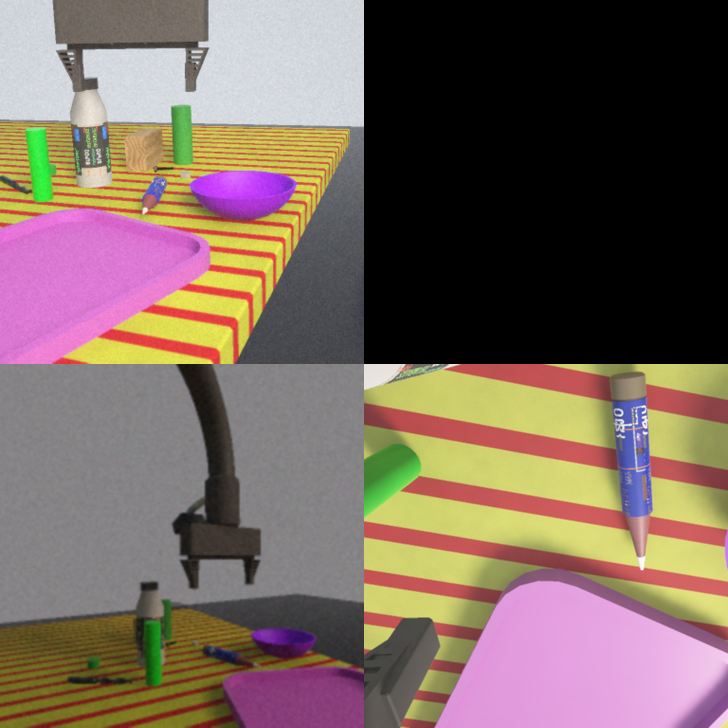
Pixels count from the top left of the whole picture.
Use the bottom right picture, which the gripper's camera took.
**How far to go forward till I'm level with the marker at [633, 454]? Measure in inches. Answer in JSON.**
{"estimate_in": 4.1}

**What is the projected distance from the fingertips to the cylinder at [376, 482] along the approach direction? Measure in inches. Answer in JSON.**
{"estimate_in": 3.2}

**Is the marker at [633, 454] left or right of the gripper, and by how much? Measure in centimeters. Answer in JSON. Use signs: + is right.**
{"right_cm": 1.3}

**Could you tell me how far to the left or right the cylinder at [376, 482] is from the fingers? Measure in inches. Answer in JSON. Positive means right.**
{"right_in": -4.3}

